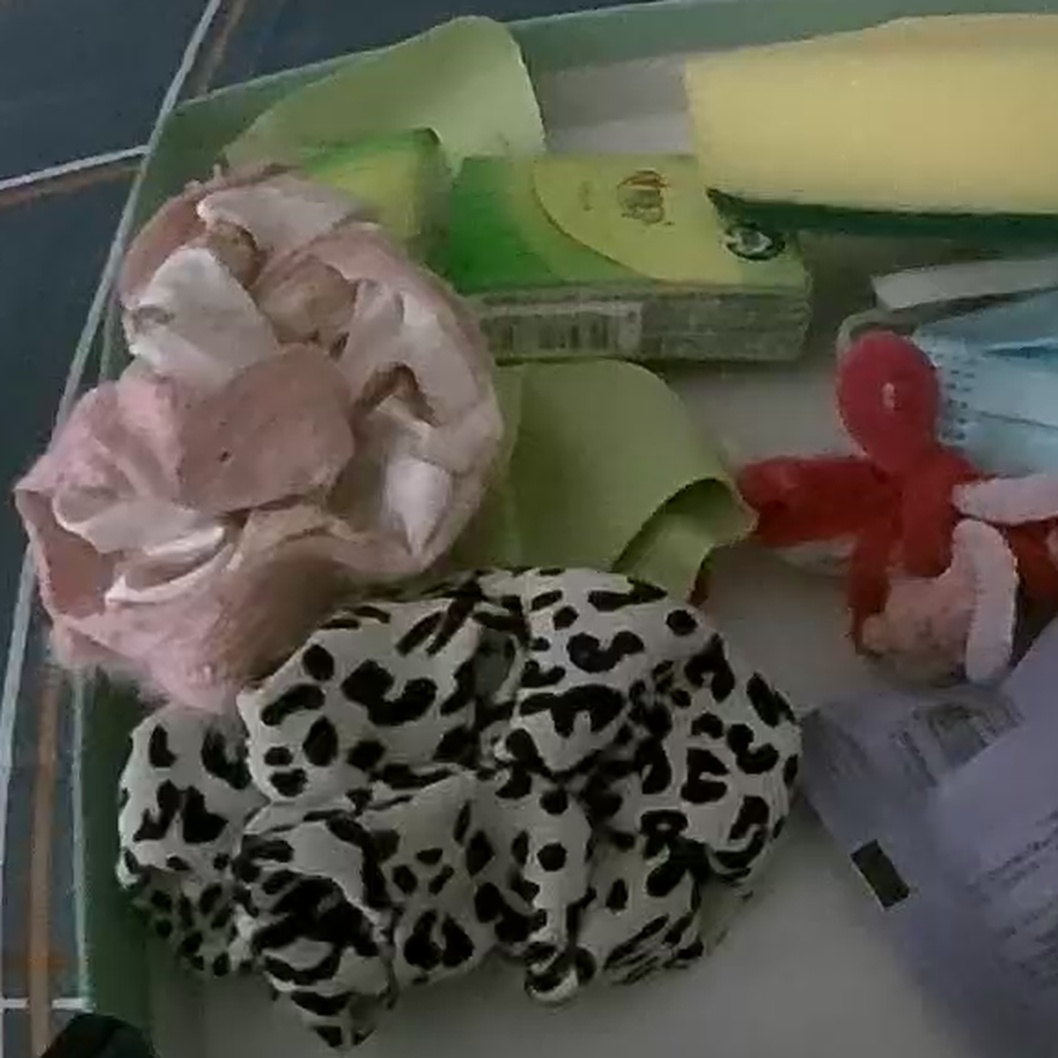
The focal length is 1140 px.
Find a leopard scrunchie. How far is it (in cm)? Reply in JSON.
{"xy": [469, 804], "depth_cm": 14.1}
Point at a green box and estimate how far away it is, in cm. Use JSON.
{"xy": [634, 260], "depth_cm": 18.5}
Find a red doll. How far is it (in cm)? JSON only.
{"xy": [902, 500], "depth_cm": 16.4}
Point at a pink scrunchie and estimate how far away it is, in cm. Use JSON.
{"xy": [247, 445], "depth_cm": 13.9}
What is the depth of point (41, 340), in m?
0.233
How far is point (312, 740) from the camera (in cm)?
13.9
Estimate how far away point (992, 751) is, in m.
0.146
